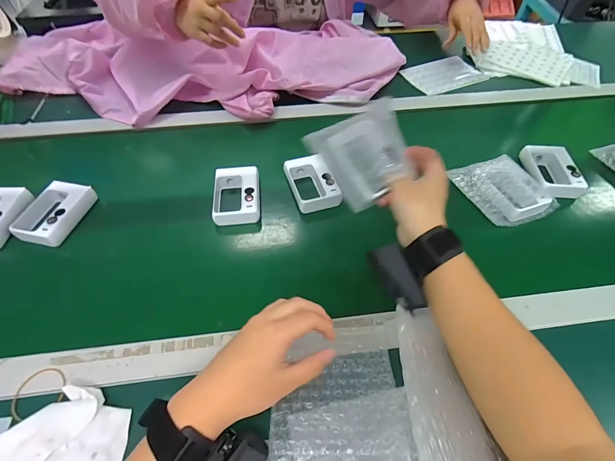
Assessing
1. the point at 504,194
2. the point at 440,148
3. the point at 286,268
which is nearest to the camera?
the point at 504,194

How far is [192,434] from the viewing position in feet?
0.772

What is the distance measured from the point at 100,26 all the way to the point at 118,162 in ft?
1.009

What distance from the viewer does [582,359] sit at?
344mm

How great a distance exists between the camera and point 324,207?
1.541 ft

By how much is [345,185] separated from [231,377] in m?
0.254

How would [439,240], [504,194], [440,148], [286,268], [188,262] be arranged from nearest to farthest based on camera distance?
[439,240]
[504,194]
[188,262]
[286,268]
[440,148]

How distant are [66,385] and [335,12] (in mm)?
905

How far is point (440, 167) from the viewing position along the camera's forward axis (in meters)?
0.365

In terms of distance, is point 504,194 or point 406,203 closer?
point 406,203

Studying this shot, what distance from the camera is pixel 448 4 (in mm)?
682

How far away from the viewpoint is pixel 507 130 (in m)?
1.438

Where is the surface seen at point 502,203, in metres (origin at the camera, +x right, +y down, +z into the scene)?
(0.276, -0.038, 0.457)

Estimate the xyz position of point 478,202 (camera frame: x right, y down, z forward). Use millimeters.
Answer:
(246, -41, 466)

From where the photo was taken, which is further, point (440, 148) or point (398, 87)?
point (440, 148)

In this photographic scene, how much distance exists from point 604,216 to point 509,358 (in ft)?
1.412

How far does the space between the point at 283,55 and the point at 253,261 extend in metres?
0.428

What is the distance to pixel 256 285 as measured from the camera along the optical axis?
69.5cm

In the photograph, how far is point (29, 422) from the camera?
0.298 metres

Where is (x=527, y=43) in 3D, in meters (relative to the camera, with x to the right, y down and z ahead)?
(0.510, -0.434, 0.750)

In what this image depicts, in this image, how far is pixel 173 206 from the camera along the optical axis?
61.1 cm

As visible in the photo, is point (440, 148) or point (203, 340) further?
point (440, 148)

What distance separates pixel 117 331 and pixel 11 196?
0.806 feet
